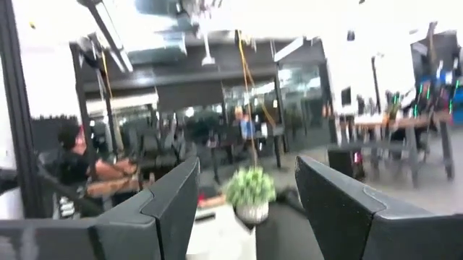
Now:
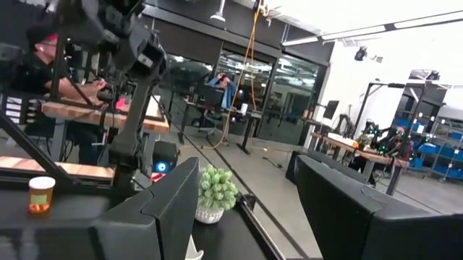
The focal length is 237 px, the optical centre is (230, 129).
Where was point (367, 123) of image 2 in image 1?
[387, 94]
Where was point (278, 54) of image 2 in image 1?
[275, 71]
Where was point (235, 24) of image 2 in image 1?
[225, 62]
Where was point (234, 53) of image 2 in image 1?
[235, 85]
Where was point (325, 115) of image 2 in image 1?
[343, 105]
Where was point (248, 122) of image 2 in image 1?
[274, 142]
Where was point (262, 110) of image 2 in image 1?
[283, 125]
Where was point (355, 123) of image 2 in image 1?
[376, 99]
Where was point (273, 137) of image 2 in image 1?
[304, 146]
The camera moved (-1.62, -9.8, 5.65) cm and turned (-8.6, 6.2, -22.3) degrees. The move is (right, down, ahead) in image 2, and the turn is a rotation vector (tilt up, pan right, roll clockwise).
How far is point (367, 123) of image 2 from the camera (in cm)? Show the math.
In image 1: (387, 94)
Lens distortion: small
With the camera's turn undone = (387, 94) rotated by (8.6, -6.2, 22.3) degrees = (363, 116)
Parallax in y = 116 - 123 = -7 px, too small to triangulate
Estimated depth ≈ 360.0 cm
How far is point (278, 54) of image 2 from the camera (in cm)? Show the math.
In image 1: (275, 71)
Lens distortion: small
With the camera's turn undone = (275, 71) rotated by (8.6, -6.2, 22.3) degrees = (277, 51)
Parallax in y = 51 - 54 = -3 px, too small to triangulate
Estimated depth ≈ 507.7 cm
